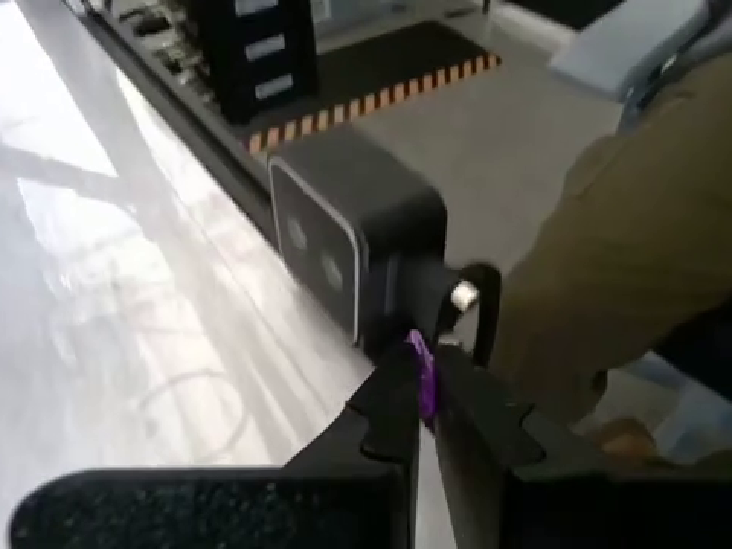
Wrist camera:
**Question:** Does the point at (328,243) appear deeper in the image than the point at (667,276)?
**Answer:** No

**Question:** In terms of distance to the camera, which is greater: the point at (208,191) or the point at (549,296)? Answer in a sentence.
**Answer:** As for the point at (208,191) and the point at (549,296), the farther away is the point at (549,296).

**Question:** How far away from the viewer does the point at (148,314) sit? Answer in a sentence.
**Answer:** Relative to the camera, the point at (148,314) sits at a depth of 159 millimetres.

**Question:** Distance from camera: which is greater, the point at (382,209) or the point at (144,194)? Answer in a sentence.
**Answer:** From the camera's viewpoint, the farther of the point at (382,209) and the point at (144,194) is the point at (144,194).

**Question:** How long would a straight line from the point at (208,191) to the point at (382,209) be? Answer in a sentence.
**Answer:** The point at (208,191) and the point at (382,209) are 112 millimetres apart.

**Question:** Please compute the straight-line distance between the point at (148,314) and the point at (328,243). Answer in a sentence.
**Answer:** Between the point at (148,314) and the point at (328,243), the distance is 75 millimetres.

